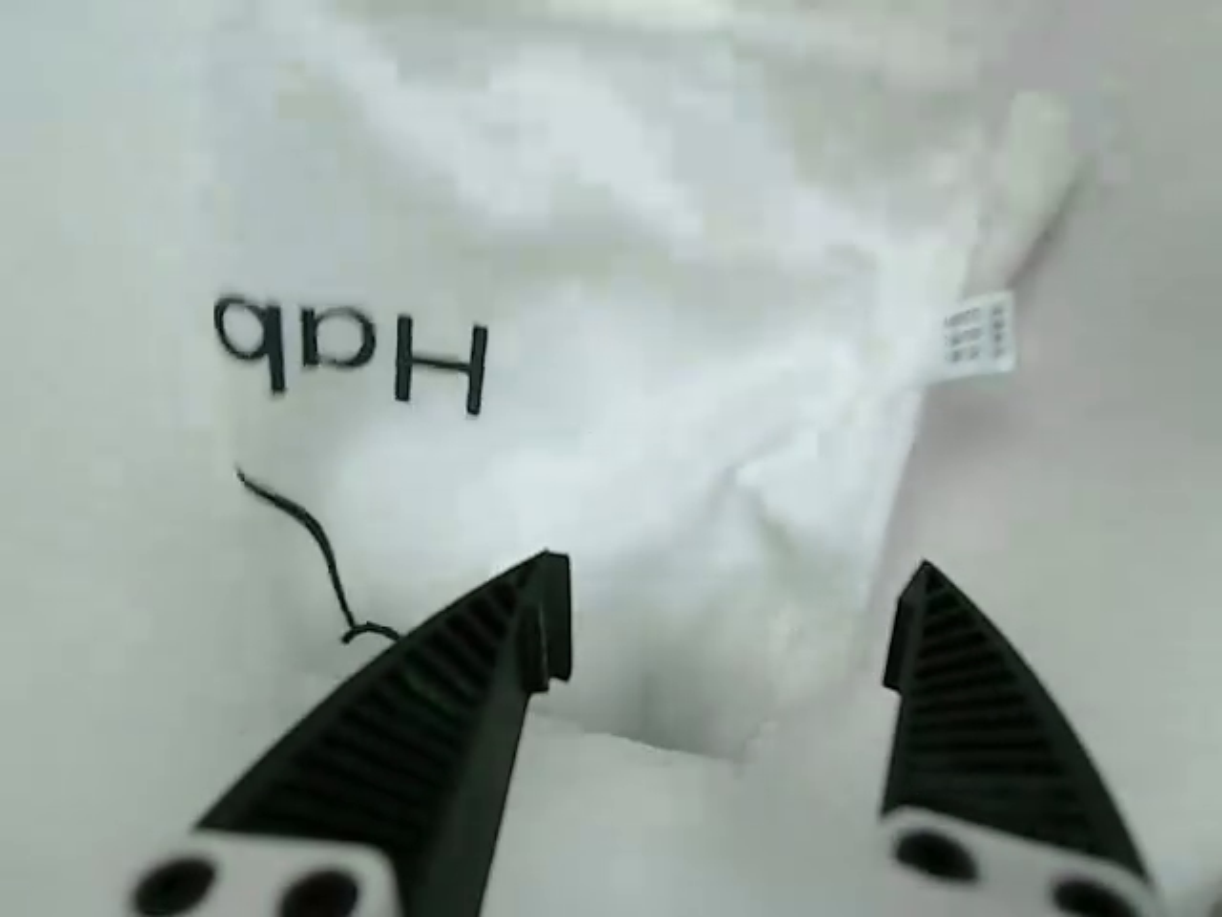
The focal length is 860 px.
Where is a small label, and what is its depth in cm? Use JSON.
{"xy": [978, 344], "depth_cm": 17.9}
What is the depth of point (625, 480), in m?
0.20
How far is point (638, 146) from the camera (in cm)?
17.4
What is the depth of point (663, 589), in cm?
20.7
